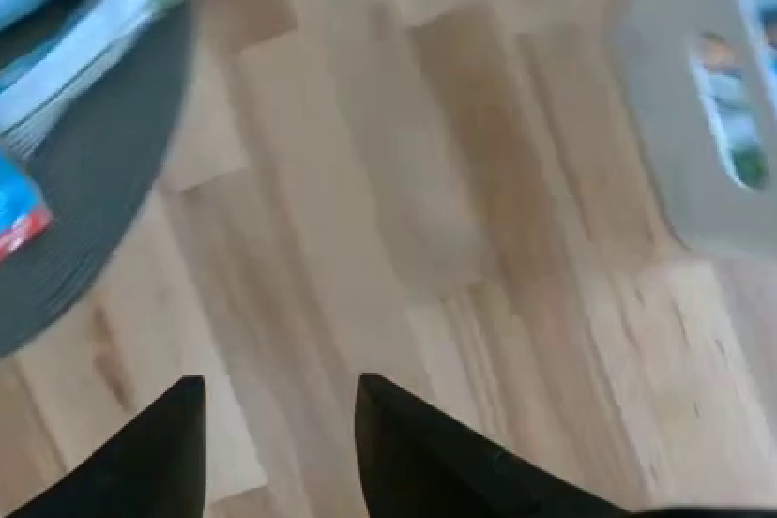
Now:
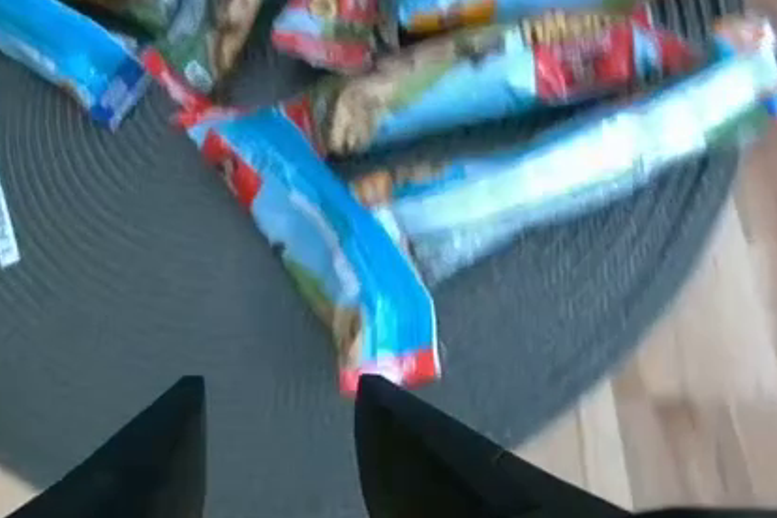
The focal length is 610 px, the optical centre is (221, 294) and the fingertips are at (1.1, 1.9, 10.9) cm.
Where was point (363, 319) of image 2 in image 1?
out of view
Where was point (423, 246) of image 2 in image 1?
[6, 137]
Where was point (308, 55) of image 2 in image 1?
out of view
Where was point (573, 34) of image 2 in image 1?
out of view
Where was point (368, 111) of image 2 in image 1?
out of view
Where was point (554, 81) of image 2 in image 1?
out of view
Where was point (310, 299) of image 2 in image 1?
out of view
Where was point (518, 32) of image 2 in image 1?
out of view
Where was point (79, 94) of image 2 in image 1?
out of view
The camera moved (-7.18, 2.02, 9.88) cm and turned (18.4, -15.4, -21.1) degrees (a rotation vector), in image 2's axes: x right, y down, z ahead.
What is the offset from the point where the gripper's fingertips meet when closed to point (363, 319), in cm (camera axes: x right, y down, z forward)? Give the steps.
Same point in image 1: out of view, so can't triangulate
Depth ≈ 18.5 cm
Right of the camera = (x − centre x) × depth ÷ focal length = (363 − 221) × 18.5 ÷ 610 = 4.3 cm
Down from the camera = (y − centre y) × depth ÷ focal length = (319 − 294) × 18.5 ÷ 610 = 0.8 cm
From the fingertips = (right, down, depth) − fingertips = (4.3, 0.8, 18.5) − (1.1, 1.9, 10.9) = (3.2, -1.1, 7.6) cm
Would the fingertips close on that exact spot? no
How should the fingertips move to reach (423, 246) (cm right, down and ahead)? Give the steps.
Same point in image 1: (6, 137)
Lens distortion: small
Corrected for the turn = (6, 137) rotated by (-18.4, 15.4, 21.1) degrees = (211, 304)
Shift in x = 211 − 423 = -212 px
Pixels from centre = 211 − 221 = -10 px
Depth = (focal length × move right − pixels from centre × move ahead) ÷ shift = (610 × (-7.18) − (-10) × 9.88) ÷ (-212) = (-4379.8 − (-98.8)) ÷ (-212) = -4281 ÷ (-212) = 20.2 cm
Right of the camera = (x − centre x) × depth ÷ focal length = (423 − 221) × 20.2 ÷ 610 = 6.7 cm
Down from the camera = (y − centre y) × depth ÷ focal length = (246 − 294) × 20.2 ÷ 610 = -1.6 cm
From the fingertips = (right, down, depth) − fingertips = (6.7, -1.6, 20.2) − (1.1, 1.9, 10.9) = (5.6, -3.5, 9.3) cm
Would the fingertips close on that exact spot? no
